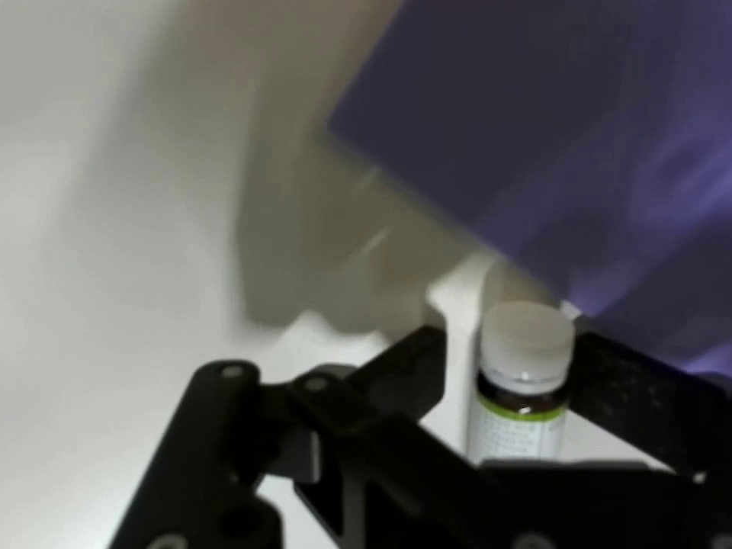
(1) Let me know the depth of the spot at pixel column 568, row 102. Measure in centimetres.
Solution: about 12.5 centimetres
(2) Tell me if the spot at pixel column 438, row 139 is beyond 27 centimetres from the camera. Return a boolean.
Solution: false
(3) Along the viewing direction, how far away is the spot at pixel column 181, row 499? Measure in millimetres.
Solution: about 85 millimetres
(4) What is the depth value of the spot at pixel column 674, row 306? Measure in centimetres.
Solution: about 14.5 centimetres
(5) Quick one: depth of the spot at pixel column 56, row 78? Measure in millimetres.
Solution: about 128 millimetres
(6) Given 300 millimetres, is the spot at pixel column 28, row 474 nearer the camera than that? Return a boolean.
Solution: true
